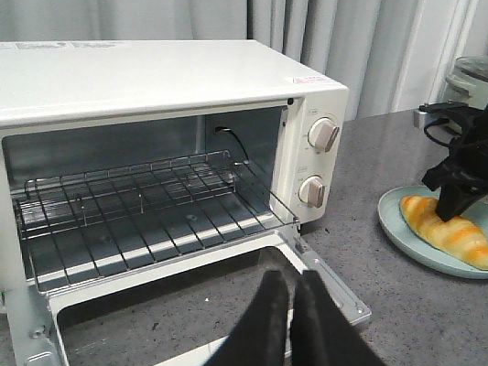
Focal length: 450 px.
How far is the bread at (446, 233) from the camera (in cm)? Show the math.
True size ≈ 5.3 cm
Edge pixels: (438, 248), (459, 215)
Apparent size = √((459 - 438)² + (248 - 215)²) = 39 px
Distance from the camera = focal length × true size / apparent size = 450 × 5.3 / 39 = 61.2 cm
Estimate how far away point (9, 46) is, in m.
0.456
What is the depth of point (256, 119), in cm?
53.8
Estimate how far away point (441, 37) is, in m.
1.015
